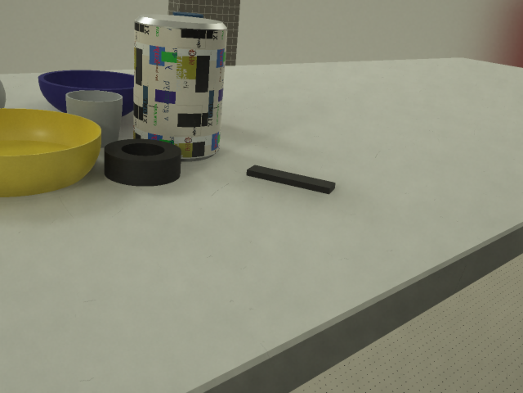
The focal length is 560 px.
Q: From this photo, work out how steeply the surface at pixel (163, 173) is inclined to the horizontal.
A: 90 deg
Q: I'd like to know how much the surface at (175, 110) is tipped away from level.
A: 90 deg
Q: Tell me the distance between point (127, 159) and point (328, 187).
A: 0.148 metres
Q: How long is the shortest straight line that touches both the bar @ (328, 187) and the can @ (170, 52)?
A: 0.041 metres
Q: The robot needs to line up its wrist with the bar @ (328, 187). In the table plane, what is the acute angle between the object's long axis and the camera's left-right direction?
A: 23 deg
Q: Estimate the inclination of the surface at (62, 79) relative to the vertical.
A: 10 deg
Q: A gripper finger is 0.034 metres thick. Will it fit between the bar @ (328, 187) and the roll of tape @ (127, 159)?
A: yes
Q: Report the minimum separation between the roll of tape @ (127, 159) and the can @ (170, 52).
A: 0.005 metres
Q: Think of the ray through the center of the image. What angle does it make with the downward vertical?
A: 69 deg
